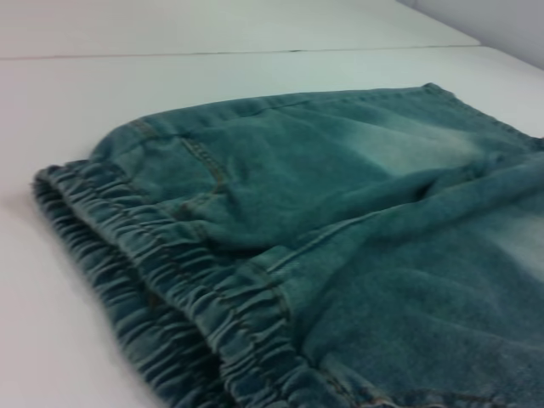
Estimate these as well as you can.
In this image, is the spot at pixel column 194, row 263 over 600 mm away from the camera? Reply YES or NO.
NO.

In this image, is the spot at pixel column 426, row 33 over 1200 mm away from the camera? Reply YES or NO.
NO.

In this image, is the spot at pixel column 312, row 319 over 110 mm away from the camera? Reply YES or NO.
YES.

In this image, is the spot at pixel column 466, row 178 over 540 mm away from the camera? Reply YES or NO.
NO.

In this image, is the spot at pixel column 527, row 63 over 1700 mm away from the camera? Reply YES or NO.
NO.

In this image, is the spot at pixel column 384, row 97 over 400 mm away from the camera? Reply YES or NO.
YES.

